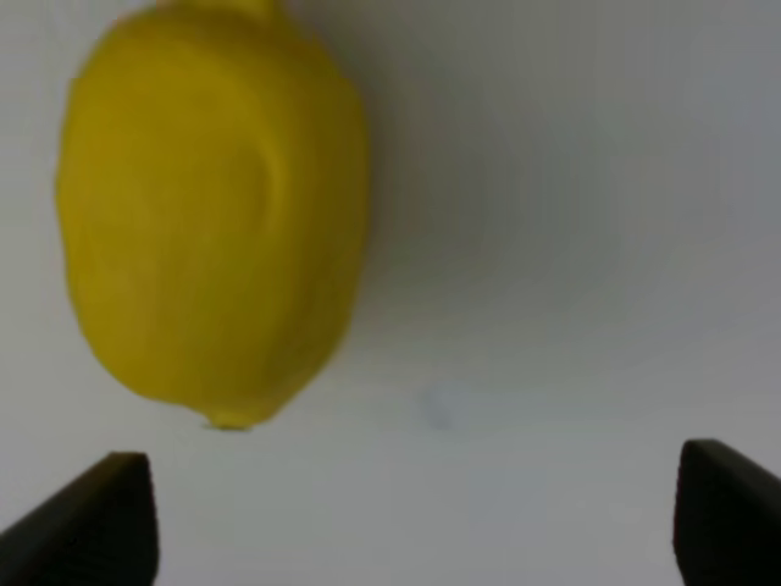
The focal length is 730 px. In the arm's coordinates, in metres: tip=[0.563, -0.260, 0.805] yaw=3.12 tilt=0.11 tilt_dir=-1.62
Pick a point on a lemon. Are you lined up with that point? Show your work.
Lemon: pixel (214, 221)
Where the gripper would land: (402, 322)
Gap right in the image ≈ -0.035 m
Gap up in the image ≈ 0.040 m
Image right, in the arm's axes = (cos(yaw), sin(yaw)) = (cos(3.12), sin(3.12)) = (-1.000, 0.022)
Image up, in the arm's axes = (-sin(yaw), cos(yaw)) = (-0.022, -1.000)
Move = gap right · image right + gap up · image up = -0.035 · (-1.000, 0.022) + 0.040 · (-0.022, -1.000) = (0.034, -0.041) m
New position = tip + move = (0.563, -0.260) + (0.034, -0.041) = (0.597, -0.301) m
Length of the move = √(0.034² + (-0.041)²) = 0.053 m
Lined up (within 0.02 m)? 0.053 ≥ 0.02, so no
